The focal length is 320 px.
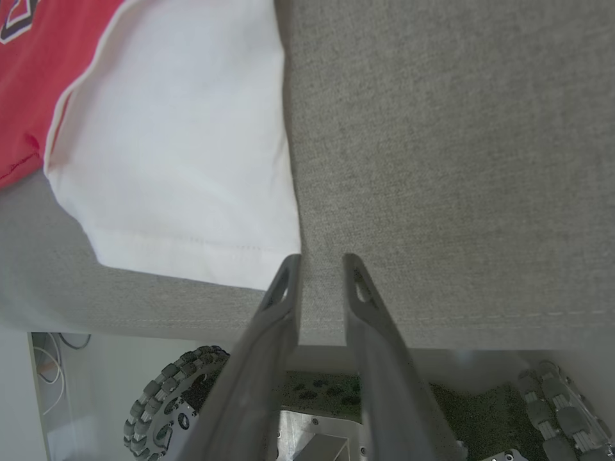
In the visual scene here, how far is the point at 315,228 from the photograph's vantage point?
12.5 cm

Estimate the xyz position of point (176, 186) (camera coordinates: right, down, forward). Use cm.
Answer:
(-5.8, -2.0, 14.5)

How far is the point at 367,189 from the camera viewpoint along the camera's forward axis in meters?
0.110

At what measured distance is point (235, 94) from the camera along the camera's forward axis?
0.377 ft

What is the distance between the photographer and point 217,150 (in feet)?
0.418

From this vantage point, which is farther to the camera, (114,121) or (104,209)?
(104,209)

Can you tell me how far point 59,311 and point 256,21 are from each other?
28.7cm

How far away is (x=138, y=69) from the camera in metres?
0.130

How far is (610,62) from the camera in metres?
0.068

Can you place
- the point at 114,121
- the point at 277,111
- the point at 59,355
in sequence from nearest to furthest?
1. the point at 277,111
2. the point at 114,121
3. the point at 59,355

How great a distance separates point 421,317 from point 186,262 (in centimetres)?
11.6

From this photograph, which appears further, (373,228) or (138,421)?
(138,421)

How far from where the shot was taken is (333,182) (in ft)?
0.374

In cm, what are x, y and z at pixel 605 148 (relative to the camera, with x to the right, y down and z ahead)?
(7.8, -2.2, 7.5)

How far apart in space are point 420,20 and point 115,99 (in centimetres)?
12.8

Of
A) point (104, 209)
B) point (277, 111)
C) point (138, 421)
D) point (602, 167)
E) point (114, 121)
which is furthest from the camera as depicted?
point (138, 421)

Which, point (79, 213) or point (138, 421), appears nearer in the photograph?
point (79, 213)

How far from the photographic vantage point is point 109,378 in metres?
0.877

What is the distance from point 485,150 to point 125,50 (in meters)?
0.139

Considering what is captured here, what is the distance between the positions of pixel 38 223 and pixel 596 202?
11.61 inches

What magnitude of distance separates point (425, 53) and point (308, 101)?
0.040 m

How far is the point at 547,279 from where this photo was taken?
0.094 metres

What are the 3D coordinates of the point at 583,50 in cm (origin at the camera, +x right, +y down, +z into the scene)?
(6.7, -4.4, 7.0)
